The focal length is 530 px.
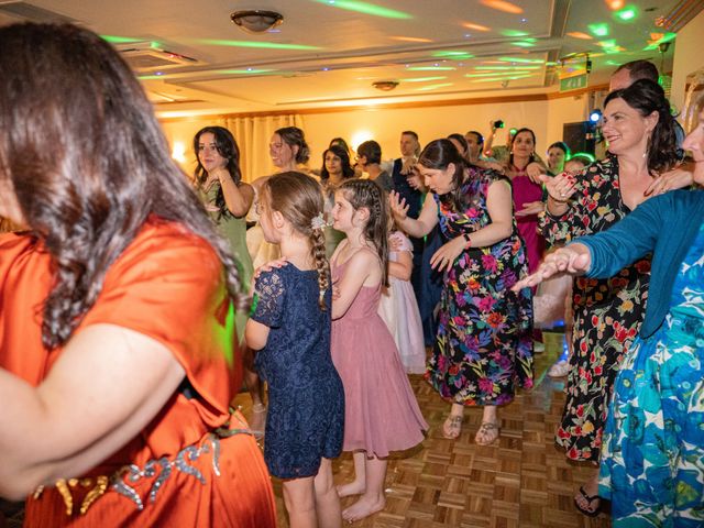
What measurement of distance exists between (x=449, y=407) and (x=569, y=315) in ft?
4.40

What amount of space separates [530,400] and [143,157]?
334 centimetres

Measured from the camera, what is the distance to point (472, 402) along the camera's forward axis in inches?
116

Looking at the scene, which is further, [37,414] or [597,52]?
[597,52]

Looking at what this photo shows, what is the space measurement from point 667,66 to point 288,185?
7.22 m

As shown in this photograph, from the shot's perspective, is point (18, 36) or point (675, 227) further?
point (675, 227)

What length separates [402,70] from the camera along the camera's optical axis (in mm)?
7422

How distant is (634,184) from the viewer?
208 cm

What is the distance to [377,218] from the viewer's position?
2.29 m

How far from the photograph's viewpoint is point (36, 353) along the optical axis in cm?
77

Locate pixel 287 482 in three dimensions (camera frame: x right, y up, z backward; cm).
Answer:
(-21, -73, -177)

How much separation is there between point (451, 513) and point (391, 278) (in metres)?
1.28

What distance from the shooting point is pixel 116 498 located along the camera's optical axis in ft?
2.67

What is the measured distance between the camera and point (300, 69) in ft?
23.8

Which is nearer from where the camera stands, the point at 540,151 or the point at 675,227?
the point at 675,227

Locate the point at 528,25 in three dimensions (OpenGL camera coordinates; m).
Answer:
(1.76, 2.37, -5.31)

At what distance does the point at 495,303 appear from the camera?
9.25ft

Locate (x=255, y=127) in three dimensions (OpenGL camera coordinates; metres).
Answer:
(-2.10, 2.98, -11.61)

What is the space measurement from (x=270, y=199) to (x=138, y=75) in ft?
3.71

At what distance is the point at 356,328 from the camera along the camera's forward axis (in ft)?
7.36

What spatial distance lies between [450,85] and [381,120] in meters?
2.28

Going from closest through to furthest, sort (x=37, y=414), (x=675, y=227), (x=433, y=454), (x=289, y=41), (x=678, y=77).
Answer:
(x=37, y=414) → (x=675, y=227) → (x=433, y=454) → (x=678, y=77) → (x=289, y=41)

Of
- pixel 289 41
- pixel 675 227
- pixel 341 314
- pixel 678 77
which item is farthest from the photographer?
pixel 289 41
